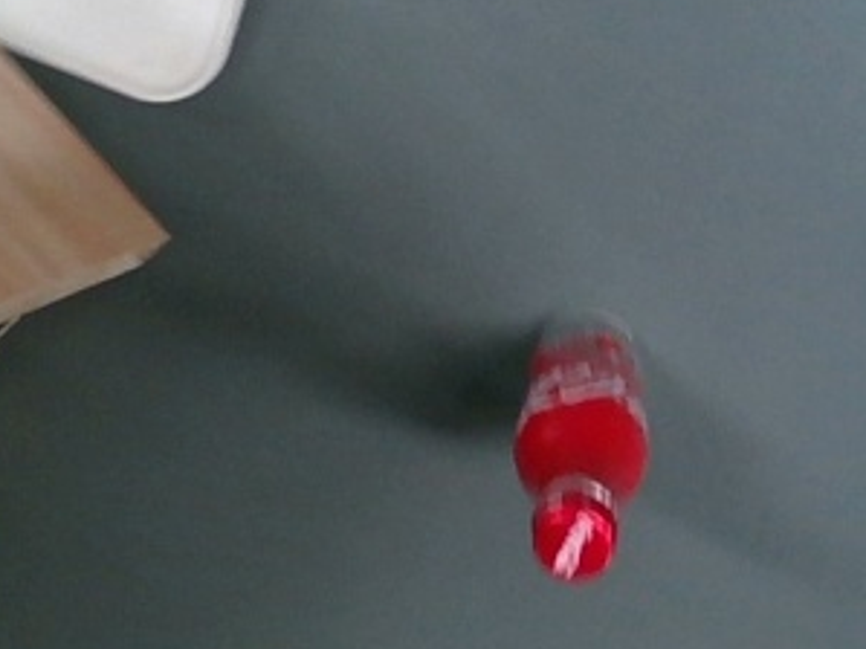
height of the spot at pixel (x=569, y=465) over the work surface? roughly 157 mm
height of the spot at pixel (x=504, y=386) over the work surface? roughly 0 mm
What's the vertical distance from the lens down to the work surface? roughly 521 mm
